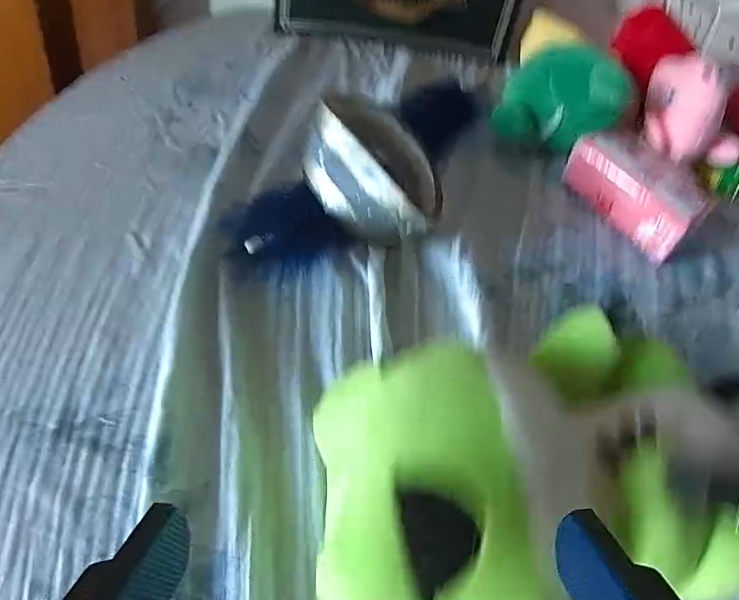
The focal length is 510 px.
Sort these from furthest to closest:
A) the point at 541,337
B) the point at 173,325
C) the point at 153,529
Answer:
the point at 541,337, the point at 173,325, the point at 153,529

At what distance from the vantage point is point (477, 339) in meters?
0.292

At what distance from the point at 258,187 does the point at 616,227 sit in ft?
0.929

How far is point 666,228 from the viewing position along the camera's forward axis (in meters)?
0.344

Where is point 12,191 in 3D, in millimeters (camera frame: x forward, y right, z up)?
(340, -290, 100)

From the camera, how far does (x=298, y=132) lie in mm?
406

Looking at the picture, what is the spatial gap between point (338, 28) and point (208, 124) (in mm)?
233

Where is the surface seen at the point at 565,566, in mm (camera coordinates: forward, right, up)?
(95, 44, -57)

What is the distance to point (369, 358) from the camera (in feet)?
0.897

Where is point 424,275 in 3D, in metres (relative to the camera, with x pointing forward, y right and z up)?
(0.320, 0.035, 0.016)

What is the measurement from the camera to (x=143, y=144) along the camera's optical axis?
383mm

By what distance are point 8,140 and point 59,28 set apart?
0.241 metres

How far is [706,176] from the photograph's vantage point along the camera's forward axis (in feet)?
1.440

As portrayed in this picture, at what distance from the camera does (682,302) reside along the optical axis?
34.7 centimetres

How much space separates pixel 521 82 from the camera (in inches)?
15.82

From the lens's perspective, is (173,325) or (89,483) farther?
(173,325)

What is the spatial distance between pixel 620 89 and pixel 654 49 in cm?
12.5

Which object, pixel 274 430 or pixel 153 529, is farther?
pixel 274 430

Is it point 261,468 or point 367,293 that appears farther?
point 367,293

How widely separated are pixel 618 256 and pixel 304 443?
28.0cm

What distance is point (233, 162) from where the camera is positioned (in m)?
0.364

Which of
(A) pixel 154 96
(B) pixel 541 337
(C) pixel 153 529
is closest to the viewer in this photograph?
(C) pixel 153 529

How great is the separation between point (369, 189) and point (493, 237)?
10.3cm
